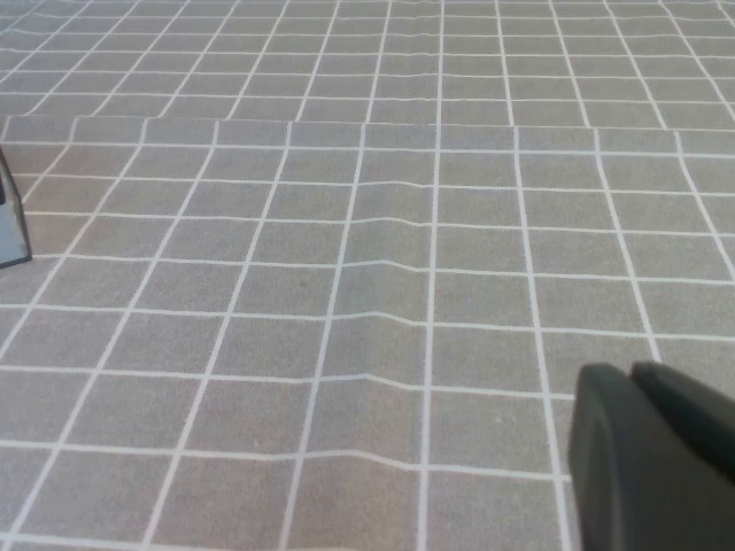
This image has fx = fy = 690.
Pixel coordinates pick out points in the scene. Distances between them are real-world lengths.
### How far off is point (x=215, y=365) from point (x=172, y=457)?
Approx. 5.0cm.

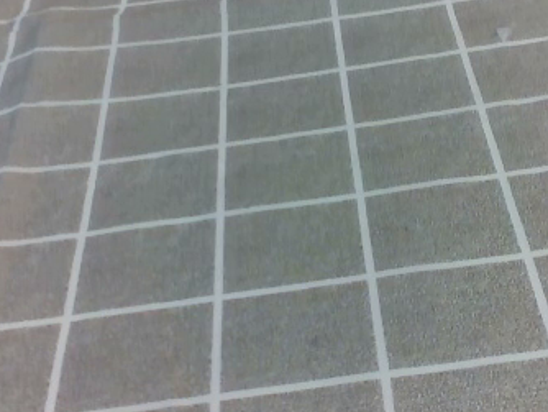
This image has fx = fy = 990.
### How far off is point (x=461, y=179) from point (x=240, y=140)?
Approx. 9.4cm.

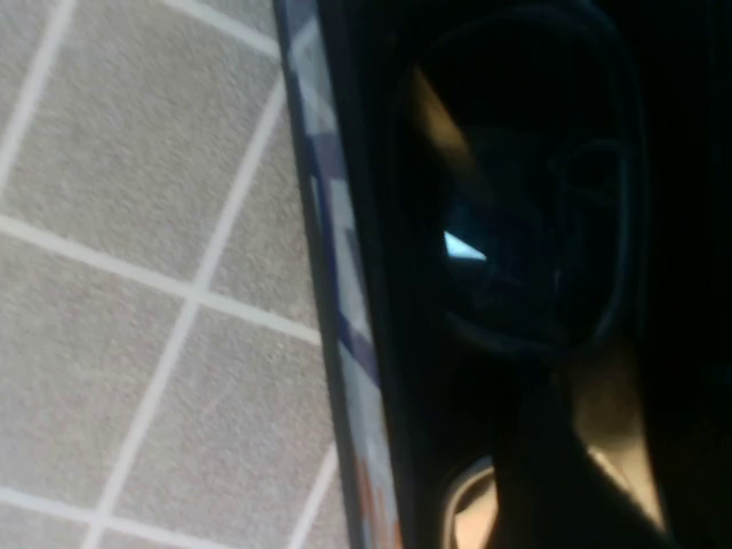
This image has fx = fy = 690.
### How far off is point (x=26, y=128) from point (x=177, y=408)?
Approx. 5.8cm.

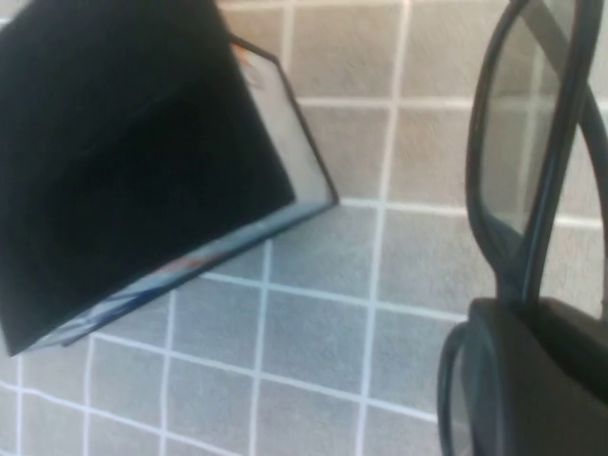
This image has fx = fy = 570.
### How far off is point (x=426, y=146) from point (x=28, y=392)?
Approx. 27.1cm.

